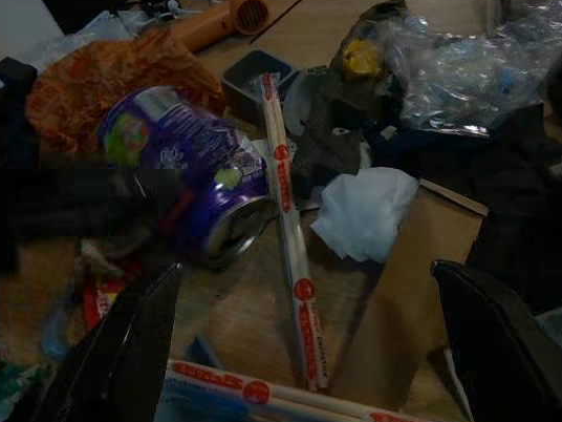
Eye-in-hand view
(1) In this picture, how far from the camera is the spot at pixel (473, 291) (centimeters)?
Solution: 8.6cm
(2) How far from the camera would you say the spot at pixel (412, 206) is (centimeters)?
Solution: 17.9cm
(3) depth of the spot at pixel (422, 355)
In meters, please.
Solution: 0.163m
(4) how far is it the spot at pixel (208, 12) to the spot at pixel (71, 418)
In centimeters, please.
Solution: 42.6cm
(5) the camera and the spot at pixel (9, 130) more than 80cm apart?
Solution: nope
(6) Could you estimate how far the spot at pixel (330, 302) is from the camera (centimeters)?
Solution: 20.6cm
